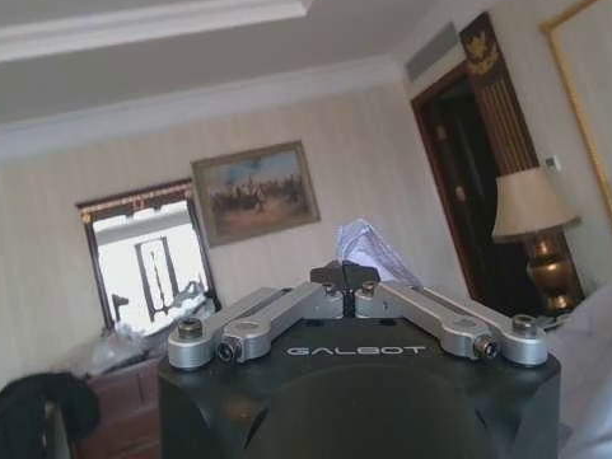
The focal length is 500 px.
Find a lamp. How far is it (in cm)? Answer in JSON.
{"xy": [533, 212], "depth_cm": 243.9}
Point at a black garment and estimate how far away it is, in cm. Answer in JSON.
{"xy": [20, 408], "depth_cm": 232.8}
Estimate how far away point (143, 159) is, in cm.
344.8
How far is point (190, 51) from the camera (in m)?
2.910
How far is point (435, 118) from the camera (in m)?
3.897
